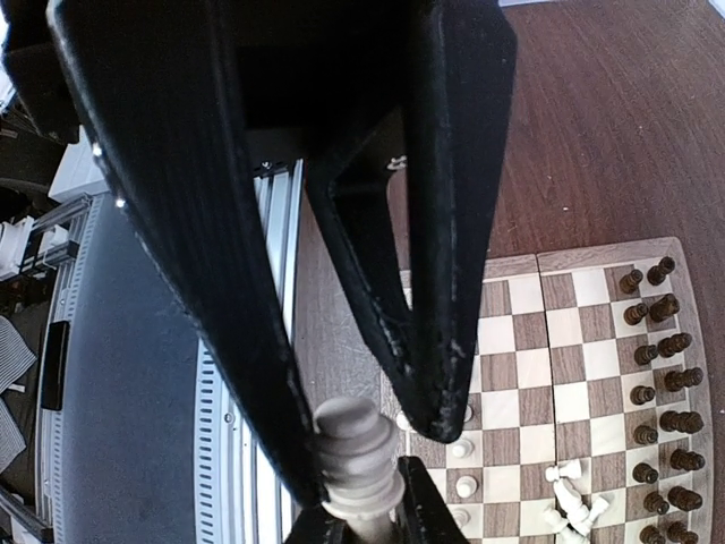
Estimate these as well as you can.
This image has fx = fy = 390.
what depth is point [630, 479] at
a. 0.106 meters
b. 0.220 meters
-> b
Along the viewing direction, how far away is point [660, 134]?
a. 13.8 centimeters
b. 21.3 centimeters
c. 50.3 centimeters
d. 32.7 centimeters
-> d
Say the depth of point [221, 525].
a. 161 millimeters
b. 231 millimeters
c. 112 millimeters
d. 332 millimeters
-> d
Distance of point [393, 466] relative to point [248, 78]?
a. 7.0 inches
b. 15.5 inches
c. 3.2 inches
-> c
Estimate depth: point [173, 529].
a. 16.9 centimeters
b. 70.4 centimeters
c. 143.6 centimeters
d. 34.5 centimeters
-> d
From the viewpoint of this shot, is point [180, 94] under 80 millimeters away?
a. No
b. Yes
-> b
